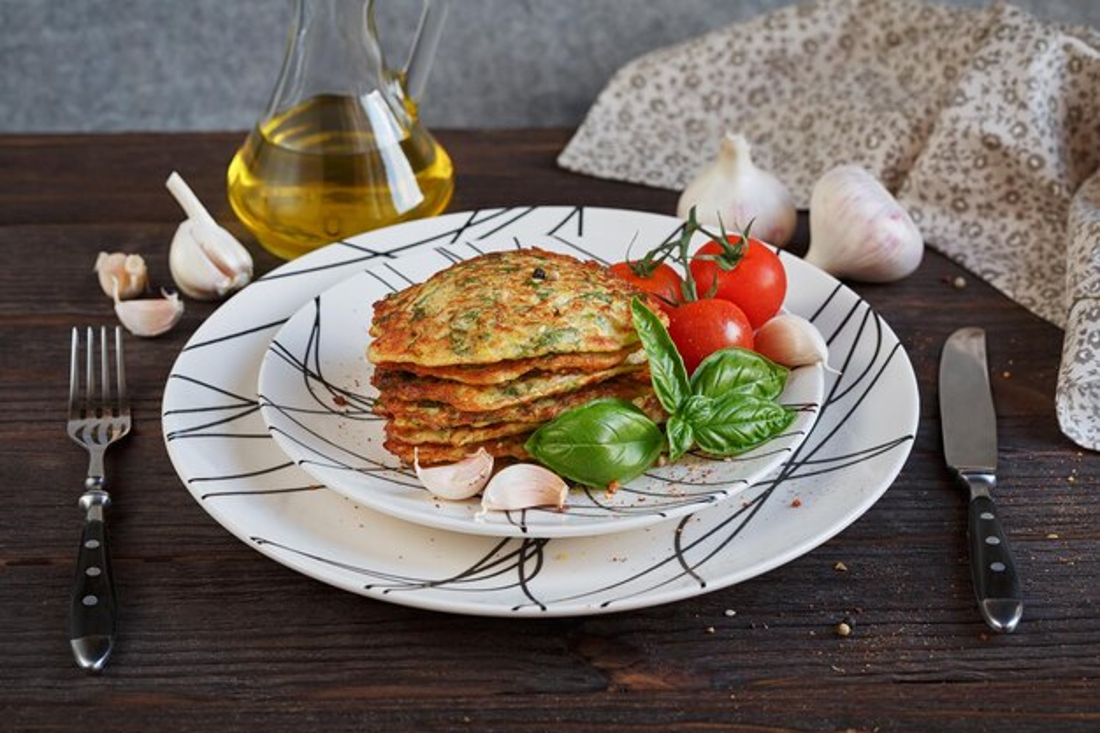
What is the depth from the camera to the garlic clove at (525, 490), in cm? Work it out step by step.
Edges: (483, 491), (569, 489)
Real size across the view ~ 2.9 cm
Apparent size = sqrt((569 - 483)**2 + (491 - 489)**2) = 86 px
Focal length ~ 1750 px
Distance from the camera = focal length * real size / apparent size = 1750 * 2.9 / 86 = 59.0 cm
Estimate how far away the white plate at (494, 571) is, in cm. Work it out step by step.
Edges: (162, 411), (920, 411)
Real size across the view ~ 26.3 cm
Apparent size = 920 - 162 = 758 px
Distance from the camera = focal length * real size / apparent size = 1750 * 26.3 / 758 = 60.7 cm
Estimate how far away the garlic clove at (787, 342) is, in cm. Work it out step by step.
Edges: (754, 337), (830, 368)
Real size across the view ~ 3.1 cm
Apparent size = sqrt((830 - 754)**2 + (368 - 337)**2) = 82 px
Distance from the camera = focal length * real size / apparent size = 1750 * 3.1 / 82 = 66.2 cm
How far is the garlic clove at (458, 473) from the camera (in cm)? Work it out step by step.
Edges: (415, 474), (493, 469)
Real size across the view ~ 2.7 cm
Apparent size = sqrt((493 - 415)**2 + (474 - 469)**2) = 78 px
Distance from the camera = focal length * real size / apparent size = 1750 * 2.7 / 78 = 60.6 cm
